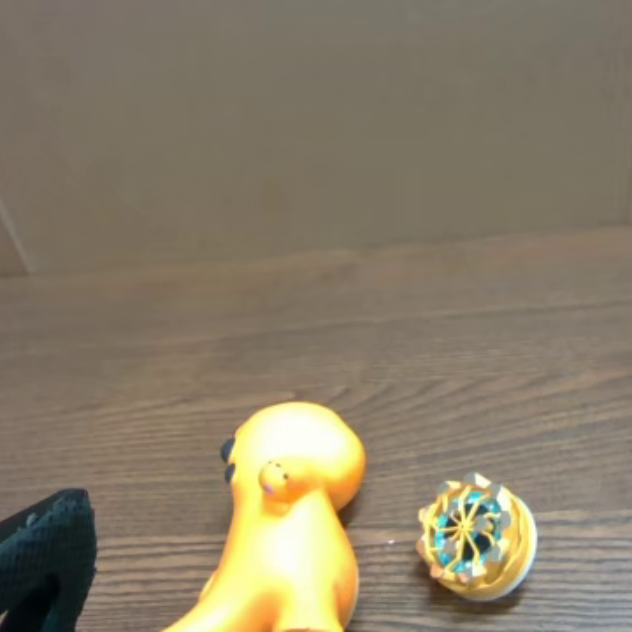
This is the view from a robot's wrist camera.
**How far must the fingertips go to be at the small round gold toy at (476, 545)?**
16.9 centimeters

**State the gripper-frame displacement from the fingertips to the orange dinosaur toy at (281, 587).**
Left by 3.3 centimeters, then down by 10.3 centimeters, then forward by 6.9 centimeters

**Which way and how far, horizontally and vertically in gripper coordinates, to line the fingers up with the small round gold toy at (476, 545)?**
Right by 4.4 centimeters, then down by 12.4 centimeters

